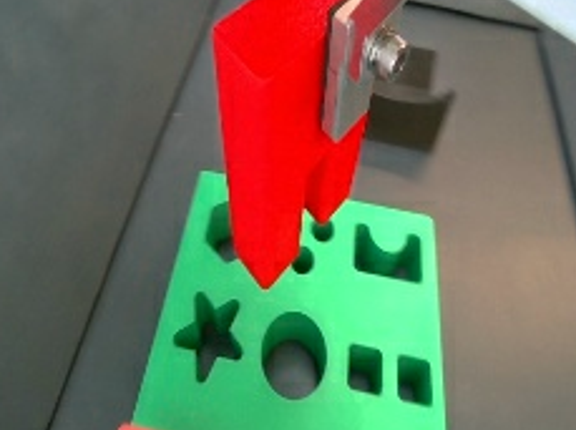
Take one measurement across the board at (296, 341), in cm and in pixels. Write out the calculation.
Physical size ≈ 23.0 cm
Opposite edges: (161, 314), (442, 371)
Apparent size = √((442 − 161)² + (371 − 314)²) = 287 px
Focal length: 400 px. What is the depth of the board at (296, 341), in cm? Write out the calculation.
Depth = focal length × physical size / apparent size = 400 × 23.0 / 287 = 32.1 cm
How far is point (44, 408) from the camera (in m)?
0.321
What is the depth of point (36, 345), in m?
0.326
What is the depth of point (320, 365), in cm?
34.2
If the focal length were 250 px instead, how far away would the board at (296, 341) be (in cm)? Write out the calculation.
Depth = focal length × physical size / apparent size = 250 × 23.0 / 287 = 20.0 cm
